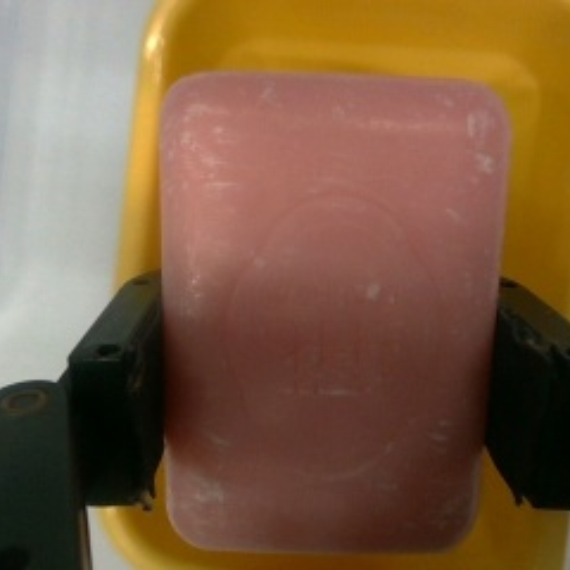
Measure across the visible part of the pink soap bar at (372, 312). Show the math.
Actual size ≈ 4.6 cm
Edges: (165, 312), (495, 312)
Apparent size = 495 − 165 = 330 px
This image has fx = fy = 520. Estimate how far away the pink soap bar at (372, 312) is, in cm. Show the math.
Depth = focal length × actual size ÷ apparent size = 520 × 4.6 ÷ 330 = 7.2 cm
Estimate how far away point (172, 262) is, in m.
0.071
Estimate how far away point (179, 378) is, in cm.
7.4
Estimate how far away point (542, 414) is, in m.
0.065
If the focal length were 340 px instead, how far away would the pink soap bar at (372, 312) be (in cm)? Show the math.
Depth = focal length × actual size ÷ apparent size = 340 × 4.6 ÷ 330 = 4.7 cm
